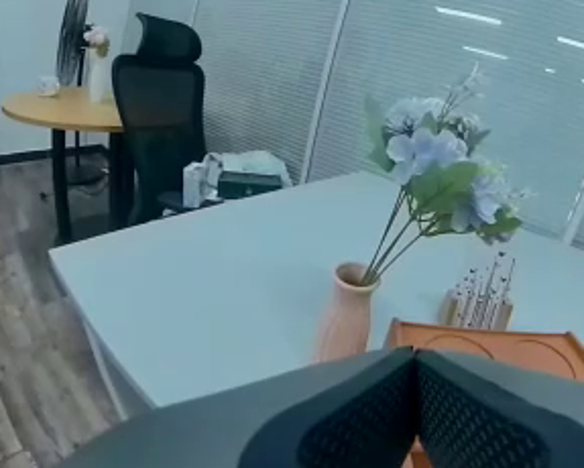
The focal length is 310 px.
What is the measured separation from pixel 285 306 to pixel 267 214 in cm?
29.1

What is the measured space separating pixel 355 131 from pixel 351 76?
23.1cm

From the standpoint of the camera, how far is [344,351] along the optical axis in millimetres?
307

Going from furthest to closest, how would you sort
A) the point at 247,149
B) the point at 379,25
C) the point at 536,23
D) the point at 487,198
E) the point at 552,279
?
the point at 247,149 > the point at 379,25 > the point at 536,23 > the point at 552,279 > the point at 487,198

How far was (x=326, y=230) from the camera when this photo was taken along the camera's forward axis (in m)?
0.670

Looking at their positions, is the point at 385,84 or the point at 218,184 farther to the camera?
the point at 218,184

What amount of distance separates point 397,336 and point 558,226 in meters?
0.925

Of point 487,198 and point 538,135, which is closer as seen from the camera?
point 487,198

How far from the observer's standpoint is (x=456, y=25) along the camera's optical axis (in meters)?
0.818

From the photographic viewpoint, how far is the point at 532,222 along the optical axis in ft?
2.740

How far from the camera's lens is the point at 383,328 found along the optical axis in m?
0.422

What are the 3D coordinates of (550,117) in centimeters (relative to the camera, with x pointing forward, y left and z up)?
(69.9, -80.7, 37.7)

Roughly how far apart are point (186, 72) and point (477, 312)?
1.364 m

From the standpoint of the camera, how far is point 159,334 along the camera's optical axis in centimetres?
38.0

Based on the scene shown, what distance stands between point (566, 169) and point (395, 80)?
0.721 metres

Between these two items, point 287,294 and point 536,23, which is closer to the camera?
point 287,294

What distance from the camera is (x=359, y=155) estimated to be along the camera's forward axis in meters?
1.222

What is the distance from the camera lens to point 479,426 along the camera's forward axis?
59 millimetres

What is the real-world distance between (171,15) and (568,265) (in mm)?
2637

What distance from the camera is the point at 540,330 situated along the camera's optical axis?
404 millimetres

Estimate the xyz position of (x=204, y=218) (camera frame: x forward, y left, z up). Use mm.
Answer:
(643, 172, 28)

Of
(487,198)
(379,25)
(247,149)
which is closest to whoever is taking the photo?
(487,198)

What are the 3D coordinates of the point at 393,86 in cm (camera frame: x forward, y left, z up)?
(104.3, -35.6, 56.5)
